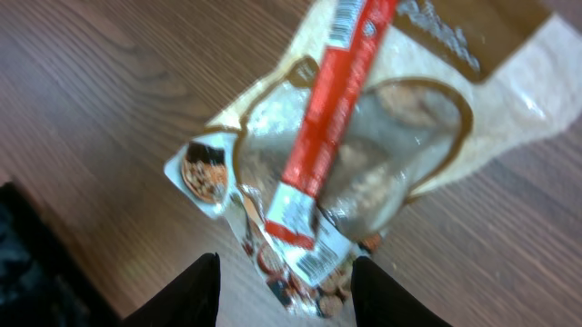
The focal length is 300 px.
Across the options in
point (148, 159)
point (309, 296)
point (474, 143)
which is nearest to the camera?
point (474, 143)

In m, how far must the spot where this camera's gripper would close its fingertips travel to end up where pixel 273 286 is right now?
0.104

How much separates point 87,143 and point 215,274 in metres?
0.261

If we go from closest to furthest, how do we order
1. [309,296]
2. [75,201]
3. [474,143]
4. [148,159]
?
[474,143] < [309,296] < [148,159] < [75,201]

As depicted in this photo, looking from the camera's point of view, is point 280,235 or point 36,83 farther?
point 36,83

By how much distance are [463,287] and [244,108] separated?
17.8 centimetres

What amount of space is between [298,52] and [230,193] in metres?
0.105

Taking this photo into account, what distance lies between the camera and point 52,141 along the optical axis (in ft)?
0.982

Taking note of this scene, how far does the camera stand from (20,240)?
275mm

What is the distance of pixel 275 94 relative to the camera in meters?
0.195

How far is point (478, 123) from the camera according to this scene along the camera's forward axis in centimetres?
15.3

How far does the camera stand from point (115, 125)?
269 mm

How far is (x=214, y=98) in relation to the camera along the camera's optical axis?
23.2 centimetres

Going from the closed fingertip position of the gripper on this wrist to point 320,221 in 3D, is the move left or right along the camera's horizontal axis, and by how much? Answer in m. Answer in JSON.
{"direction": "right", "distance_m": 0.019}

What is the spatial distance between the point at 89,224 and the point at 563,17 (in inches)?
15.27

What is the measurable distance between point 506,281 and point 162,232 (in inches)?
9.82

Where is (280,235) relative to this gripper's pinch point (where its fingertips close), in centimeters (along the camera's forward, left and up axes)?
(8.2, 0.4, -0.9)

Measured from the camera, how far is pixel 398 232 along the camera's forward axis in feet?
0.620

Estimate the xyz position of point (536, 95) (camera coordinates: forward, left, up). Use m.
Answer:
(0.149, -0.126, 0.034)

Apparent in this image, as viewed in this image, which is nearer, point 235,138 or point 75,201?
point 235,138

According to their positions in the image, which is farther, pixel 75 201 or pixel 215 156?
pixel 75 201

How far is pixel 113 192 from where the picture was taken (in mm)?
272

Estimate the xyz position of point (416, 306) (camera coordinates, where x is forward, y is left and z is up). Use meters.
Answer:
(0.061, -0.027, -0.030)

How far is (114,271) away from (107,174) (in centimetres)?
9.0

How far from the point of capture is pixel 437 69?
0.151 m

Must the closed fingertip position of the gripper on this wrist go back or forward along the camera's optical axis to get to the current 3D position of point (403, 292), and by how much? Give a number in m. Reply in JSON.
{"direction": "back", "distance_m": 0.026}

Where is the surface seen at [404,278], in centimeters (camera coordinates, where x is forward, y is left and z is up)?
(18.9, -7.4, -7.5)
